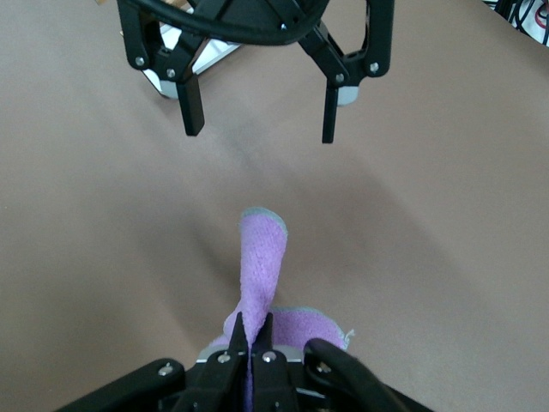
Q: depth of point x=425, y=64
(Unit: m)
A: Around 0.480 m
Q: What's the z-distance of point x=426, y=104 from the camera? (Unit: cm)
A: Around 46.1 cm
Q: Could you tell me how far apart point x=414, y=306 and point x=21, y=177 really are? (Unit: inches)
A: Around 21.8 in
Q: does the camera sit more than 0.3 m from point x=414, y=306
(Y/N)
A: Y
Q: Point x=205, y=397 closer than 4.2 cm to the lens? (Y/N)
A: N
